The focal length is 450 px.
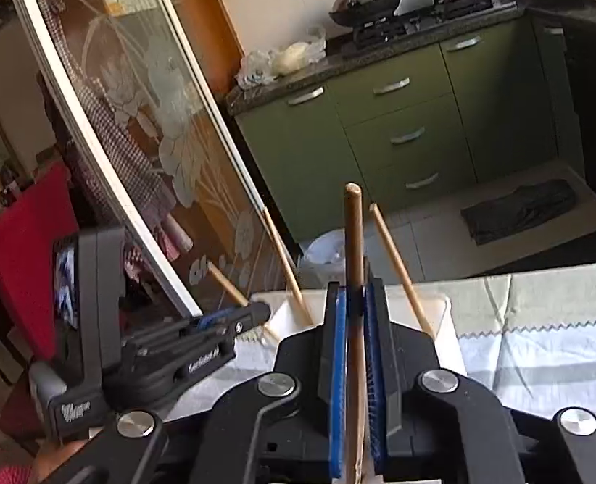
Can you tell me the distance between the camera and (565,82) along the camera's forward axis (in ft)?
4.330

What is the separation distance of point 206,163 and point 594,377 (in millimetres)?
1358

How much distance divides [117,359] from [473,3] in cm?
190.7

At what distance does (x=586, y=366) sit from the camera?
0.348 metres

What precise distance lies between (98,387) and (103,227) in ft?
0.287

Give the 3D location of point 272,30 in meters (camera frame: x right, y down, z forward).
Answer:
(-0.146, -1.039, 2.032)

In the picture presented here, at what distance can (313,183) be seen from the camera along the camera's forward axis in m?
1.891

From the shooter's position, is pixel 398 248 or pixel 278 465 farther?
pixel 398 248

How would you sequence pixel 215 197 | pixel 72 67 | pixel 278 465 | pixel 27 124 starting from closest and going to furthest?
pixel 278 465
pixel 72 67
pixel 215 197
pixel 27 124

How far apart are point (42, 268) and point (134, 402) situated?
39.05 inches

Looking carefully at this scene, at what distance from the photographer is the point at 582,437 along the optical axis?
0.062 metres

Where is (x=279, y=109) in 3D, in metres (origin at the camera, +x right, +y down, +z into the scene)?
(-0.078, -0.522, 1.712)

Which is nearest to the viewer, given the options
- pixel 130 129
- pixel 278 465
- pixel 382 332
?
pixel 278 465

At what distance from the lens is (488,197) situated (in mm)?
1862

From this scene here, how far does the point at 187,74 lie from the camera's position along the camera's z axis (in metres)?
1.508

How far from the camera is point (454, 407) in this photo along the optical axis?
76 mm

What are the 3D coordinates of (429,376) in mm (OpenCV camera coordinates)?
(26, 28, 85)

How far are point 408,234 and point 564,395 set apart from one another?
161.0 centimetres

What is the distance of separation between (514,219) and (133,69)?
58.87 inches

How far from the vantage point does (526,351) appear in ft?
1.310

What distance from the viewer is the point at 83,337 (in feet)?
0.708

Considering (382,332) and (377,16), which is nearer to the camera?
(382,332)

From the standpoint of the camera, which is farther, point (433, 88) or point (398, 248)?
point (398, 248)
